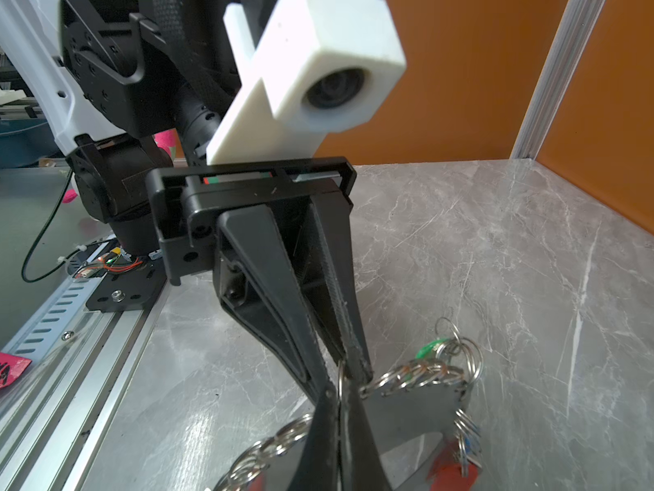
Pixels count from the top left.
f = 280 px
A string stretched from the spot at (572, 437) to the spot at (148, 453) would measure 33 cm.
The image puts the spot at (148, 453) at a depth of 22 cm.
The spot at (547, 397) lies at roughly 24 cm from the camera.
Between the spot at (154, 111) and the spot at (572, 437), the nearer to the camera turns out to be the spot at (154, 111).
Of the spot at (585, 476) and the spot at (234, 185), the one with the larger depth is the spot at (585, 476).
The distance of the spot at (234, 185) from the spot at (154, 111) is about 11 cm.
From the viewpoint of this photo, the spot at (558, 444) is 21 cm away.
